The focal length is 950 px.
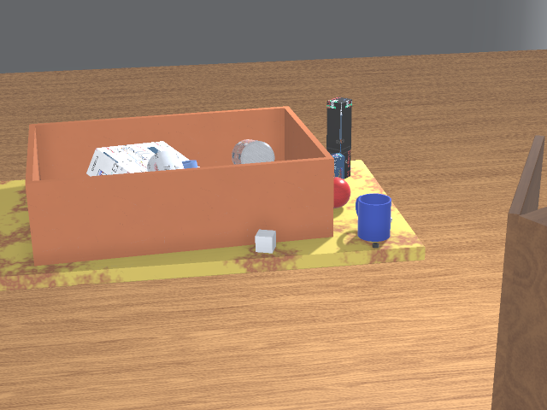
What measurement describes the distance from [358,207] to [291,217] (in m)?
0.139

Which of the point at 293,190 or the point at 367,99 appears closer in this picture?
the point at 293,190

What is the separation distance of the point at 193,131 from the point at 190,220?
39.8 centimetres

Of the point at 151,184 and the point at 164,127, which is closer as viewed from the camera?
the point at 151,184

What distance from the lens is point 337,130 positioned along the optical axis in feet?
7.323

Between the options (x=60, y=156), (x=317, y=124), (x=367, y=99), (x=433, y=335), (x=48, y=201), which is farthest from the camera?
(x=367, y=99)

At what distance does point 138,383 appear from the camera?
2.828m

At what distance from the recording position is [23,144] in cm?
499.2

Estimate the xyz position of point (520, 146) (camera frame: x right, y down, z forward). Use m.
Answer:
(1.260, -0.299, 4.876)

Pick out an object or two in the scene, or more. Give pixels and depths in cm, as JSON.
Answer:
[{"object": "can", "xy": [251, 152], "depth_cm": 202.1}, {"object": "cube", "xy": [265, 241], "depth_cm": 188.7}]

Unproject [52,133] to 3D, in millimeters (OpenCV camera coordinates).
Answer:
(-499, -161, 2157)

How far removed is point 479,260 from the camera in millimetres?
3604

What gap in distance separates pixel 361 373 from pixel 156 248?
1168mm

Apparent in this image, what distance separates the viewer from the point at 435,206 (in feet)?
13.517

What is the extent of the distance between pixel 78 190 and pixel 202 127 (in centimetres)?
48.7

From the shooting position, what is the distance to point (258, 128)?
2.258 meters

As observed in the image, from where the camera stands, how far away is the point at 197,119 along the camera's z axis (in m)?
2.218

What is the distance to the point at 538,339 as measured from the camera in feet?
3.603
